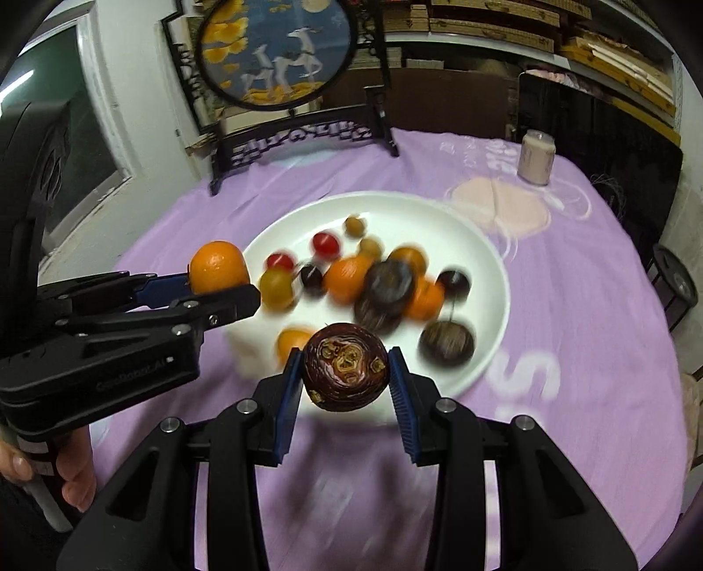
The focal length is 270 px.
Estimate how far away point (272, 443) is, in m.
0.07
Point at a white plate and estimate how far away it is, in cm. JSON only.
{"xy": [399, 218], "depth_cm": 30.3}
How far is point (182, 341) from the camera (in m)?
0.07
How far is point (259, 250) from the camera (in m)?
0.28
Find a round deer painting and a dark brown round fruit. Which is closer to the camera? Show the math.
Round deer painting: pixel (279, 62), depth ≈ 36.2 cm
Dark brown round fruit: pixel (345, 359), depth ≈ 10.8 cm
Compare the depths: 10.8 < 36.2
Closer to the camera: dark brown round fruit
